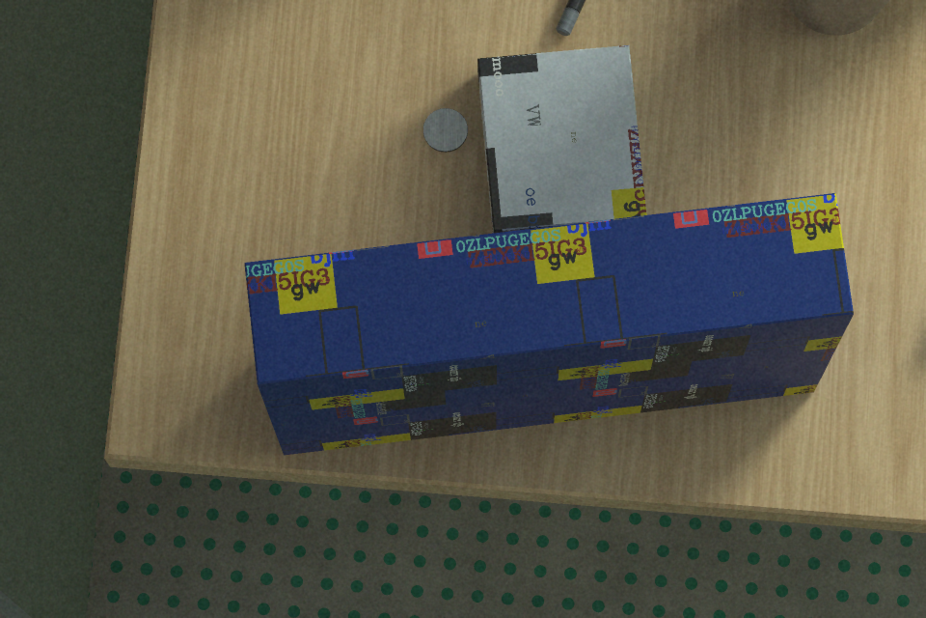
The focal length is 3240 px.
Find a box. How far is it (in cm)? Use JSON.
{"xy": [560, 138], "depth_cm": 158.1}
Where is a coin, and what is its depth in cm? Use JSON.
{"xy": [445, 129], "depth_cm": 160.8}
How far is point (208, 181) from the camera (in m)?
1.605
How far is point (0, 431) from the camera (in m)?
2.020
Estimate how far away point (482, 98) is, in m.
1.585
